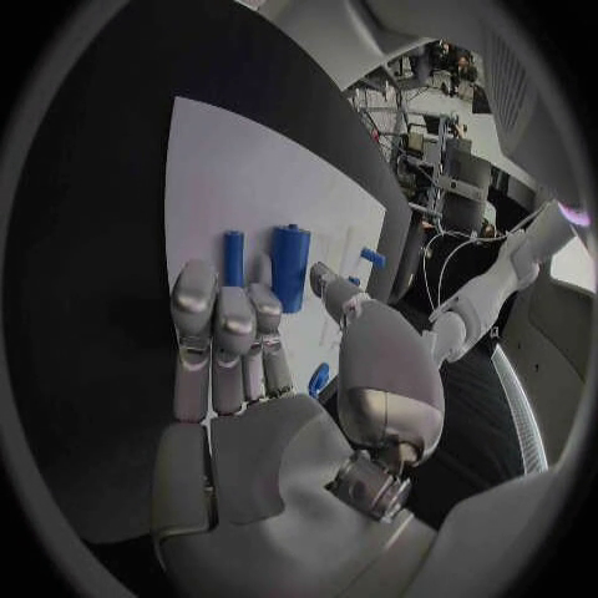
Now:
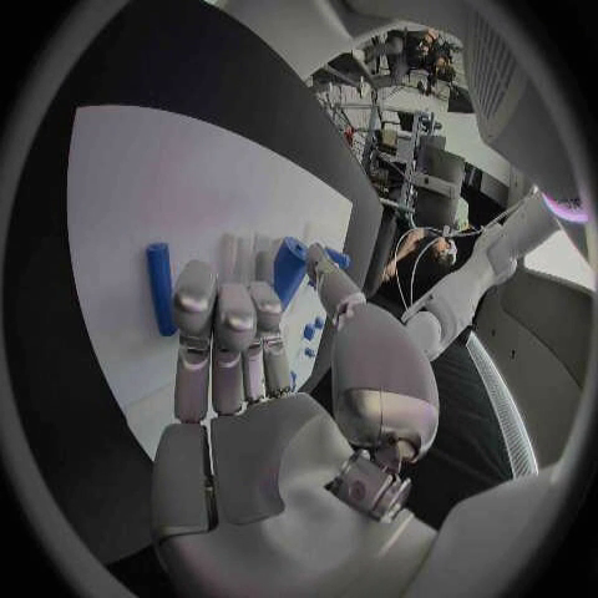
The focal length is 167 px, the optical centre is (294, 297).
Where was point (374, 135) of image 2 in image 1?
[401, 139]
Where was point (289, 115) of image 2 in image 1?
[335, 129]
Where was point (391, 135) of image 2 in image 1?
[418, 138]
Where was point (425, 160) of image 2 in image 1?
[452, 163]
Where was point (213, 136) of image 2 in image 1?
[281, 145]
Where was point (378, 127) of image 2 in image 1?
[404, 131]
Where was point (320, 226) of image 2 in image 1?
[358, 227]
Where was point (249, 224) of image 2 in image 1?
[305, 221]
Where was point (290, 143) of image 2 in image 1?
[336, 154]
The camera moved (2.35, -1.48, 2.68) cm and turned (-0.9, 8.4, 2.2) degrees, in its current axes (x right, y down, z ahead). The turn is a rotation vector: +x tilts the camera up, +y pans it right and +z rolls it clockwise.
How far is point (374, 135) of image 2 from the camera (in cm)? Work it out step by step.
Match in image 1: (401, 139)
Lens distortion: too large to triangulate
Depth ≈ 92.5 cm
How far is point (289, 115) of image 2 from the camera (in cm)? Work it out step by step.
Match in image 1: (335, 129)
Lens distortion: too large to triangulate
Depth ≈ 12.7 cm
